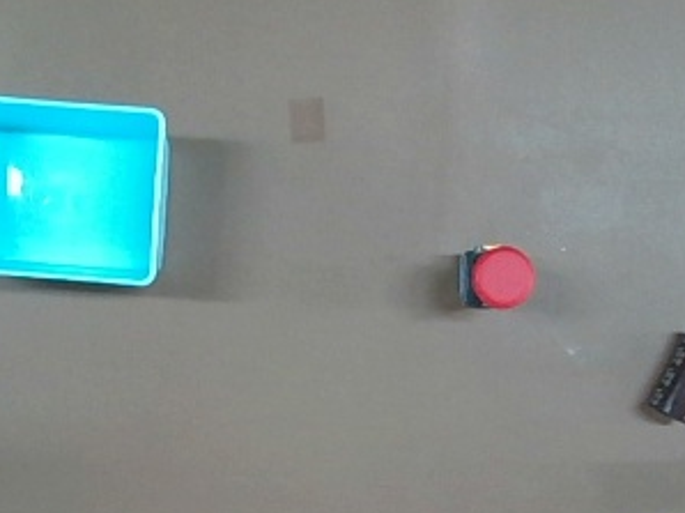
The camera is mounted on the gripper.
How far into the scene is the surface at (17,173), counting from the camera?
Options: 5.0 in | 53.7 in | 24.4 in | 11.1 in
24.4 in
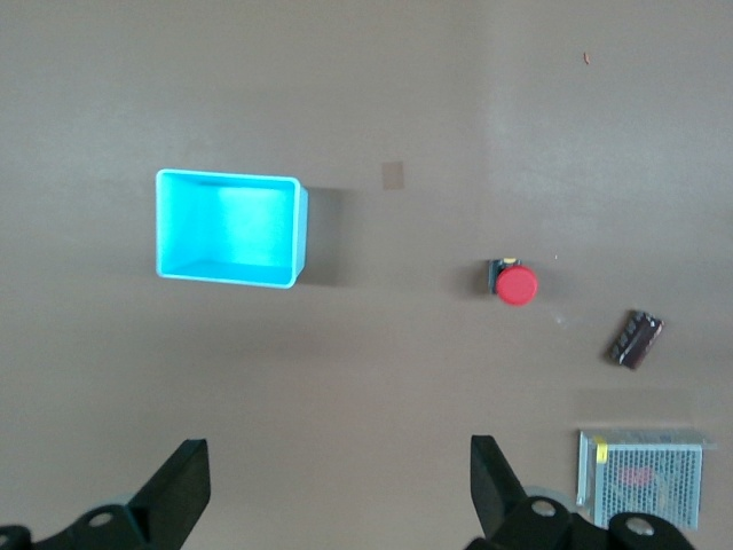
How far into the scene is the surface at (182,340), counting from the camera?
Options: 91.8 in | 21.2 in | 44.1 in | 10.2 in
21.2 in
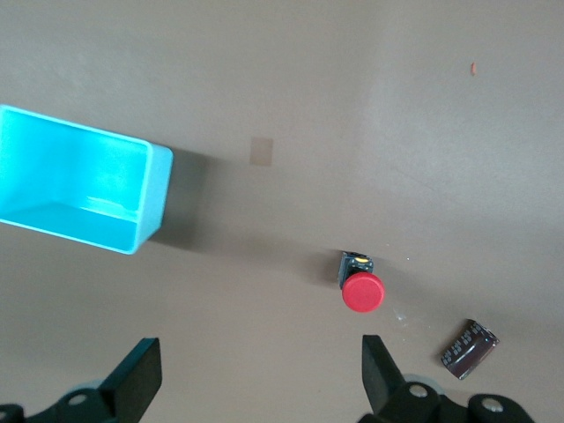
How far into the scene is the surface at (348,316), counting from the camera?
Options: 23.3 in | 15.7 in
15.7 in
